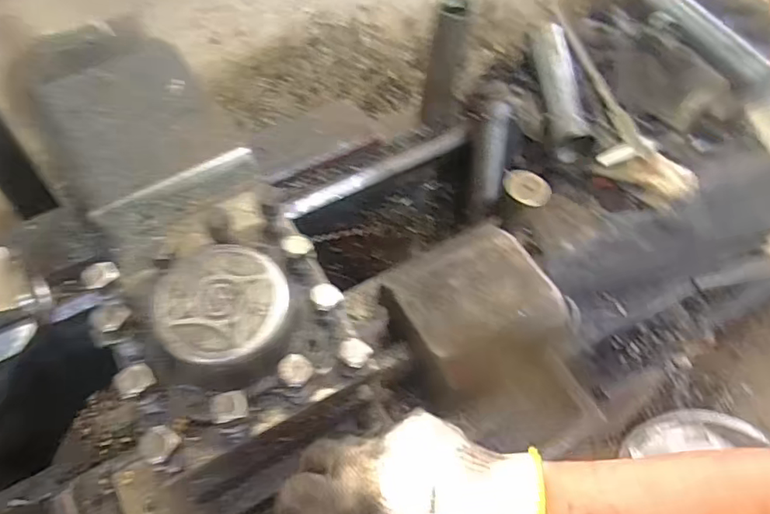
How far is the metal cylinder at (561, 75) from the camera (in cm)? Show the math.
Edges: (545, 22), (571, 140)
True size ≈ 15.8 cm
Size in pixels = √((571 − 545)² + (140 − 22)²) = 121 px
Focal length ≈ 550 px
Depth = focal length × true size ÷ size in pixels = 550 × 15.8 ÷ 121 = 71.8 cm
